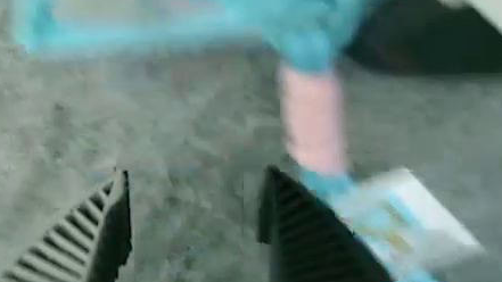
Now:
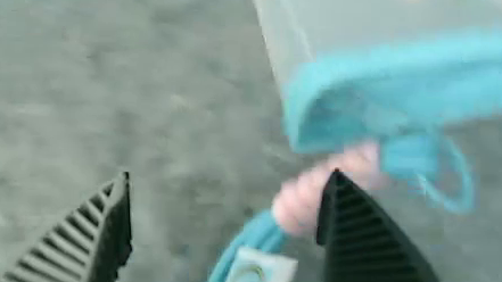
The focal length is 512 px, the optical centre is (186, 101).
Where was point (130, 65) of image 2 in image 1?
[66, 60]
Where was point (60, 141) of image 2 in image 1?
out of view
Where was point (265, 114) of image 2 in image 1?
[195, 106]
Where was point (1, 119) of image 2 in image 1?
out of view
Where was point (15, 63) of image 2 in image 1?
out of view
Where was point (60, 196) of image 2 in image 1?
out of view
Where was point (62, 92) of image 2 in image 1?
out of view
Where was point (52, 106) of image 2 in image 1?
out of view
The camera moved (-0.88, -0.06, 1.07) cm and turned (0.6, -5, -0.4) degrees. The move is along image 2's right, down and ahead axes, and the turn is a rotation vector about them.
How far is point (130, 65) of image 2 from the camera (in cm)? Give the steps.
Match in image 1: (66, 60)
Lens distortion: small
Corrected for the turn = (66, 60) rotated by (-0.6, 5, 0.4) degrees = (113, 65)
Parallax in x = 113 − 130 = -17 px
Pixels from centre = 113 − 186 = -73 px
Depth = (focal length × move right − pixels from centre × move ahead) / parallax = (512 × (-0.88) − (-73) × 1.07) / (-17) = (-450.56 − (-78.11)) / (-17) = -372.45 / (-17) = 21.9 cm
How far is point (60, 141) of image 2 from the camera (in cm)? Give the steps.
Match in image 1: out of view, so can't triangulate
Estimated depth ≈ 21.5 cm
